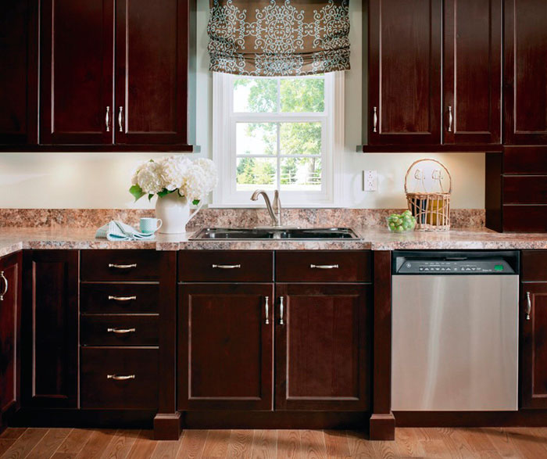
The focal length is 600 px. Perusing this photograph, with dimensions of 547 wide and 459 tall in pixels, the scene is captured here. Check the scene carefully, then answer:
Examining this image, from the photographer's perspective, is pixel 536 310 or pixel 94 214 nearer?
pixel 536 310

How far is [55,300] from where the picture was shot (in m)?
2.82

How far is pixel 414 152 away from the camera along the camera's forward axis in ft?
10.7

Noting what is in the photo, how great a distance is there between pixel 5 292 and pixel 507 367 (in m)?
2.30

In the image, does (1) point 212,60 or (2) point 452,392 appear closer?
(2) point 452,392

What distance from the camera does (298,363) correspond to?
2.82 meters

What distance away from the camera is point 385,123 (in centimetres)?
309

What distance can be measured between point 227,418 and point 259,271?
745 mm

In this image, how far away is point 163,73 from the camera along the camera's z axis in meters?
3.08

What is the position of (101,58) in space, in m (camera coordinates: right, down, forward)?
(-0.88, -0.88, 3.07)

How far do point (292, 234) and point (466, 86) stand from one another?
1.18 meters

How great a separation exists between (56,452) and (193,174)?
1.39 metres

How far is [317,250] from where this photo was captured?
2768 mm

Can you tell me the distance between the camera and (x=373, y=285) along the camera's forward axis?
2.77m

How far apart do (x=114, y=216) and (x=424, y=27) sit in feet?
6.51

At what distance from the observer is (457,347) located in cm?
279

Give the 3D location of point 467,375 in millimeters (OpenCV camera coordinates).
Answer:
(908, 683, 2805)

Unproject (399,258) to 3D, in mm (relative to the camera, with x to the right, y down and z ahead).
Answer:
(584, 134, 2777)

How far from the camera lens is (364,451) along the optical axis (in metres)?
2.66

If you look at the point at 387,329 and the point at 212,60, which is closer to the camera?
the point at 387,329

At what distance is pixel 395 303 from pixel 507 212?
2.79 ft
